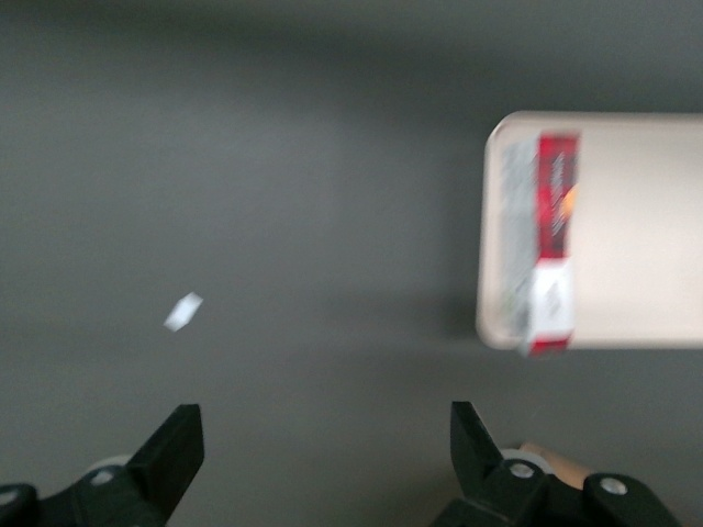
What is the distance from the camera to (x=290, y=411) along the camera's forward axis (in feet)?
1.717

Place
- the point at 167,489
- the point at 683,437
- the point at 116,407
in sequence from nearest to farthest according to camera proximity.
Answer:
1. the point at 167,489
2. the point at 116,407
3. the point at 683,437

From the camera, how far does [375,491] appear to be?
0.543 m

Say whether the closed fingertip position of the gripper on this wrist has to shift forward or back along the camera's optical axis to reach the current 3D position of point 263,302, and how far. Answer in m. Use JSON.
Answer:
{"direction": "forward", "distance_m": 0.339}

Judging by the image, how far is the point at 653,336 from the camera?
0.527 metres

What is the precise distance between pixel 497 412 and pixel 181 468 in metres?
0.480

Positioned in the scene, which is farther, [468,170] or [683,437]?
[683,437]

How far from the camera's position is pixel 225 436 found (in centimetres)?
52.4

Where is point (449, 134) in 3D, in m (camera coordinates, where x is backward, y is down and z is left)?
(-0.484, -0.154, -0.108)

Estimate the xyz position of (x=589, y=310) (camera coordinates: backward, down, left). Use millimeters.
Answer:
(-518, 50, -287)

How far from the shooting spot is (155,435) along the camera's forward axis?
0.125 meters

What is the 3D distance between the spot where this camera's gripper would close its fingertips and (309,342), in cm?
35.3

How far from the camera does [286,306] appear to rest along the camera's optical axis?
50.5 cm

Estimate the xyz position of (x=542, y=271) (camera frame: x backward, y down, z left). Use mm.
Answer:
(-421, 2, -186)

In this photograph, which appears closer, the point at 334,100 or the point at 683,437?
the point at 334,100

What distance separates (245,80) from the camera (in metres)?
0.468

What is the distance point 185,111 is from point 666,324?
62.6 cm

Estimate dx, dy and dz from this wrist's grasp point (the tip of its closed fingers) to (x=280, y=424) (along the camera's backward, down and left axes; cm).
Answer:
(-36.2, 13.9, 7.9)

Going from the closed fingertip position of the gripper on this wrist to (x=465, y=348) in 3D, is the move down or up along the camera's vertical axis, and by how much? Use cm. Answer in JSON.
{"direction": "down", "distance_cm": 4.5}

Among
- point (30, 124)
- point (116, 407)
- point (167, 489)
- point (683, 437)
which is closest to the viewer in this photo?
point (167, 489)

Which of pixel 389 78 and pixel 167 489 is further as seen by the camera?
pixel 389 78

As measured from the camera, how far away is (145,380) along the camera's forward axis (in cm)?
51.0

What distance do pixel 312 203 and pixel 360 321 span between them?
150 millimetres

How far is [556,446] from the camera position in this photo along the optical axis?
0.545 m

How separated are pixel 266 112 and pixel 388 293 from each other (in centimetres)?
24.9

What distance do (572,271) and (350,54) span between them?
361 millimetres

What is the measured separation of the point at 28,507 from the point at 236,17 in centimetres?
49.1
